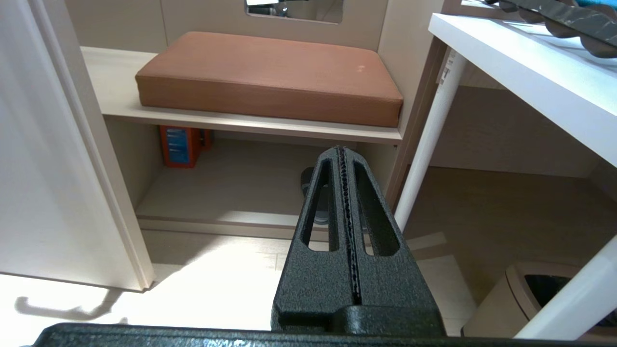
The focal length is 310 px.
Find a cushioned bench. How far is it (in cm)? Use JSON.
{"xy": [270, 72], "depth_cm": 83.4}
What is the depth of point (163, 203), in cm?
104.2
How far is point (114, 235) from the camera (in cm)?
72.0
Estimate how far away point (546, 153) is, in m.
1.495
